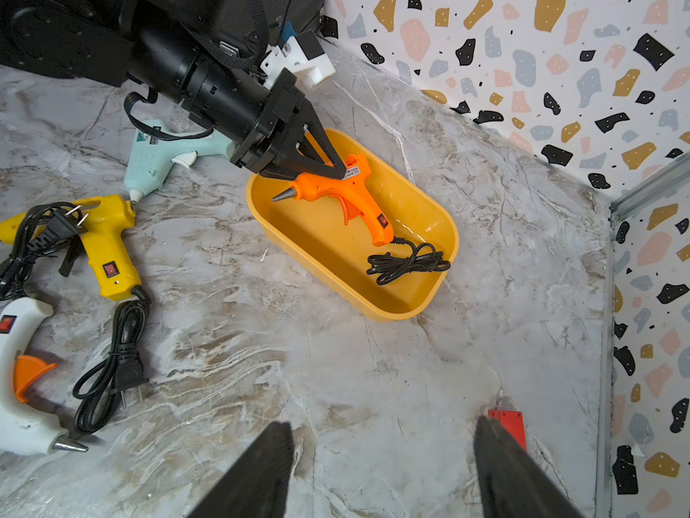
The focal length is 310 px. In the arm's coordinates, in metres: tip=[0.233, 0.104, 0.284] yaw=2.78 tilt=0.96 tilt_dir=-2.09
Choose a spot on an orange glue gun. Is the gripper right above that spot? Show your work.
Orange glue gun: at (347, 194)
Going straight down, the gripper lands at: (329, 431)
Error right in the image ≈ -0.006 m (measured parallel to the ground, though from here the point appears right of the landing spot)
Error up in the image ≈ 0.226 m
Image right, in the arm's axes = (cos(yaw), sin(yaw)) = (cos(2.78), sin(2.78)) = (-0.935, 0.354)
Image up, in the arm's axes = (-sin(yaw), cos(yaw)) = (-0.354, -0.935)
Move = error right × image right + error up × image up = -0.006 × (-0.935, 0.354) + 0.226 × (-0.354, -0.935) = (-0.074, -0.213) m
New position = tip + move = (0.233, 0.104) + (-0.074, -0.213) = (0.159, -0.109) m
Length of the move = √((-0.074)² + (-0.213)²) = 0.225 m
Lined up (within 0.02 m)? 0.225 ≥ 0.02, so no
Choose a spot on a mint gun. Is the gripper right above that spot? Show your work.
Mint gun: at (157, 160)
Going straight down, the gripper lands at: (329, 431)
Error right in the image ≈ -0.235 m
Error up in the image ≈ 0.267 m
Image right, in the arm's axes = (cos(yaw), sin(yaw)) = (cos(2.78), sin(2.78)) = (-0.935, 0.354)
Image up, in the arm's axes = (-sin(yaw), cos(yaw)) = (-0.354, -0.935)
Move = error right × image right + error up × image up = -0.235 × (-0.935, 0.354) + 0.267 × (-0.354, -0.935) = (0.125, -0.333) m
New position = tip + move = (0.233, 0.104) + (0.125, -0.333) = (0.358, -0.229) m
Length of the move = √(0.125² + (-0.333)²) = 0.356 m
Lined up (within 0.02 m)? 0.356 ≥ 0.02, so no
